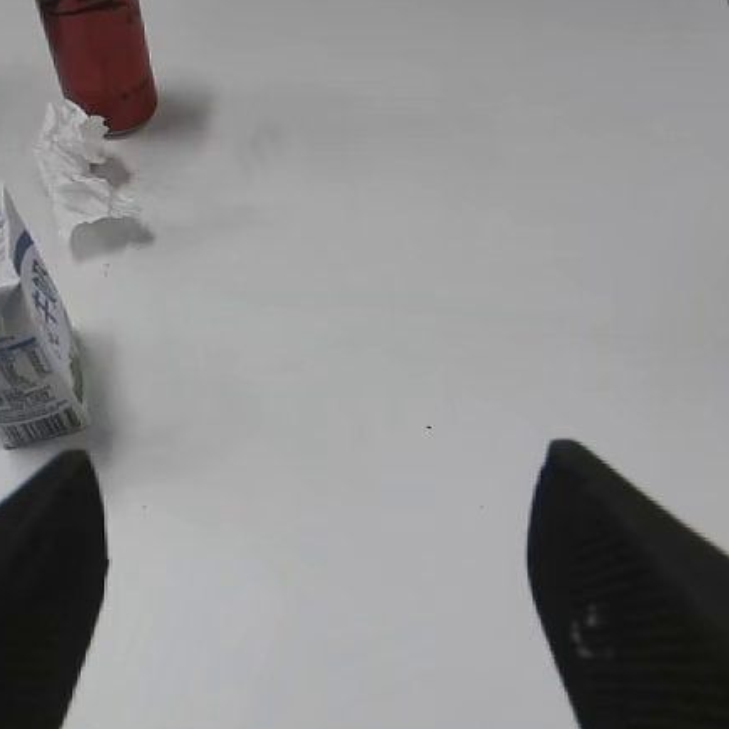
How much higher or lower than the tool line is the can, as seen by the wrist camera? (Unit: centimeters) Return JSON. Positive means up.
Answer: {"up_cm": 5.1}
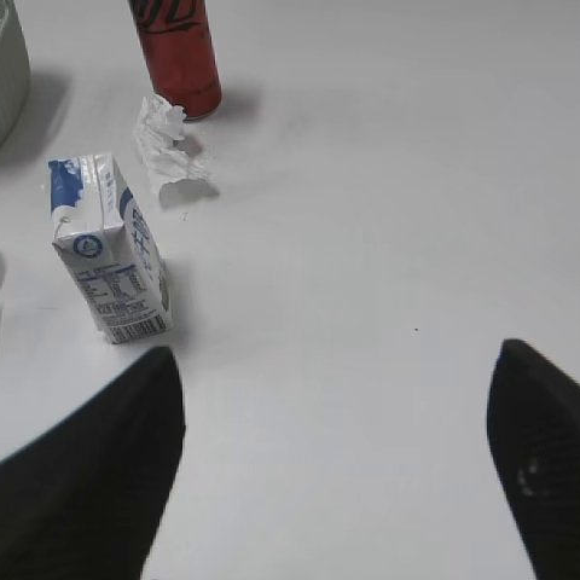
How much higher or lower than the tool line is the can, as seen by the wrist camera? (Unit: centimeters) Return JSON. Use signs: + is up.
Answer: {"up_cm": 5.3}
